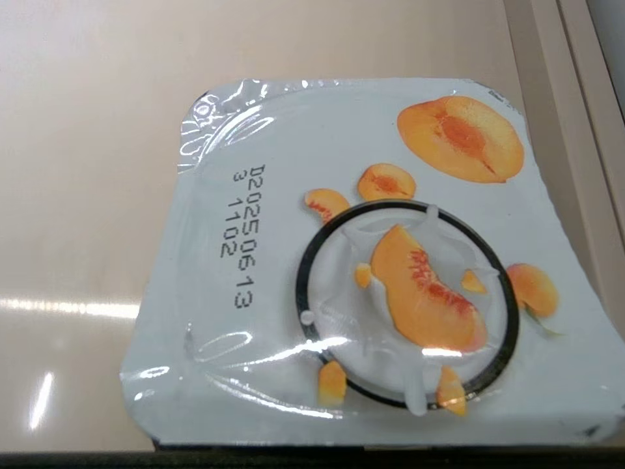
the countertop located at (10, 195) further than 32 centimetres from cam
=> nope
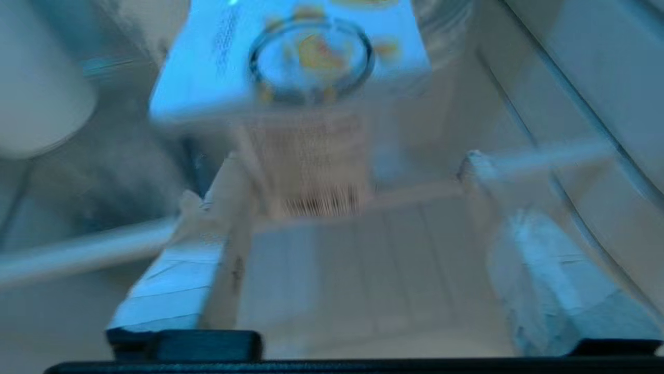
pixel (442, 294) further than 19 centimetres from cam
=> yep
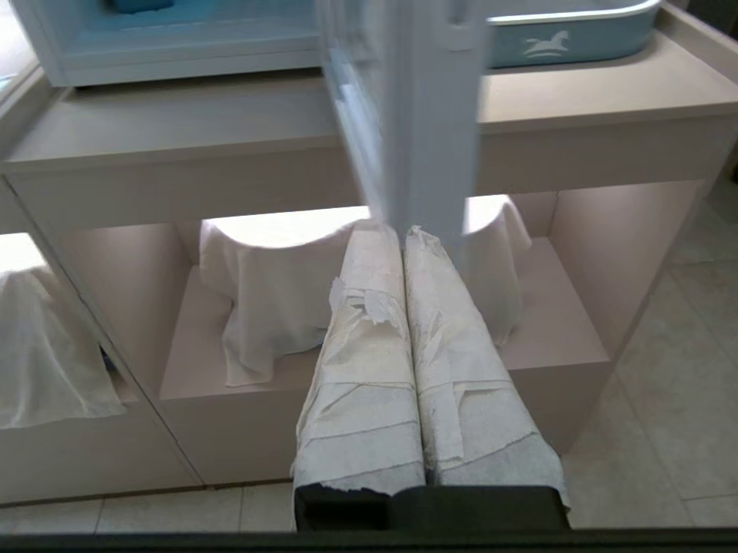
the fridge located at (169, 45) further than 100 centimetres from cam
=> nope
